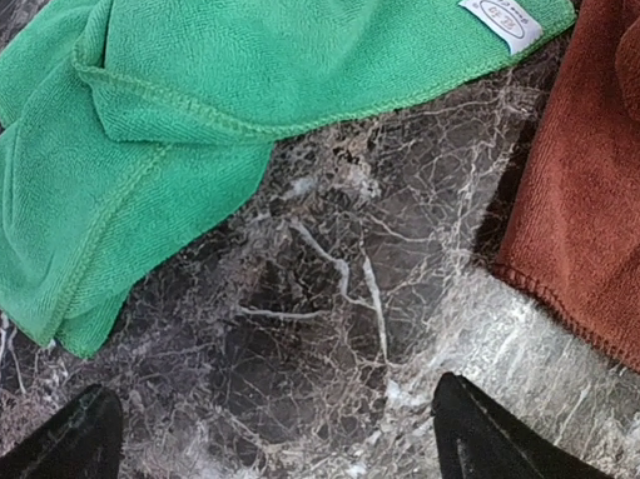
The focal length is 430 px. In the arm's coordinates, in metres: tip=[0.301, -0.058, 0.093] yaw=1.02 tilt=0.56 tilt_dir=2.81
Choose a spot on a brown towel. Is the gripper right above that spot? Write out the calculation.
Brown towel: at (593, 240)
Where the gripper would land: (304, 332)
Gap right in the image ≈ 0.131 m
Gap up in the image ≈ 0.031 m
Image right, in the arm's axes = (cos(yaw), sin(yaw)) = (cos(1.02), sin(1.02)) = (0.523, 0.852)
Image up, in the arm's axes = (-sin(yaw), cos(yaw)) = (-0.852, 0.523)
Move = gap right × image right + gap up × image up = 0.131 × (0.523, 0.852) + 0.031 × (-0.852, 0.523) = (0.042, 0.128) m
New position = tip + move = (0.301, -0.058) + (0.042, 0.128) = (0.343, 0.070) m
Length of the move = √(0.042² + 0.128²) = 0.135 m
Lined up (within 0.02 m)? 0.135 ≥ 0.02, so no
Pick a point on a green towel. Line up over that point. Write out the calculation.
Green towel: at (233, 25)
Where the gripper would land: (304, 332)
Gap right in the image ≈ -0.020 m
Gap up in the image ≈ 0.118 m
Image right, in the arm's axes = (cos(yaw), sin(yaw)) = (cos(1.02), sin(1.02)) = (0.523, 0.852)
Image up, in the arm's axes = (-sin(yaw), cos(yaw)) = (-0.852, 0.523)
Move = gap right × image right + gap up × image up = -0.020 × (0.523, 0.852) + 0.118 × (-0.852, 0.523) = (-0.111, 0.045) m
New position = tip + move = (0.301, -0.058) + (-0.111, 0.045) = (0.190, -0.013) m
Length of the move = √((-0.111)² + 0.045²) = 0.120 m
Lined up to begin with (within 0.02 m)? 0.120 ≥ 0.02, so no
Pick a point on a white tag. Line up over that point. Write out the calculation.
White tag: at (500, 13)
Where the gripper would land: (304, 332)
Gap right in the image ≈ 0.095 m
Gap up in the image ≈ 0.134 m
Image right, in the arm's axes = (cos(yaw), sin(yaw)) = (cos(1.02), sin(1.02)) = (0.523, 0.852)
Image up, in the arm's axes = (-sin(yaw), cos(yaw)) = (-0.852, 0.523)
Move = gap right × image right + gap up × image up = 0.095 × (0.523, 0.852) + 0.134 × (-0.852, 0.523) = (-0.064, 0.151) m
New position = tip + move = (0.301, -0.058) + (-0.064, 0.151) = (0.237, 0.093) m
Length of the move = √((-0.064)² + 0.151²) = 0.164 m
Lined up to begin with (within 0.02 m)? 0.164 ≥ 0.02, so no
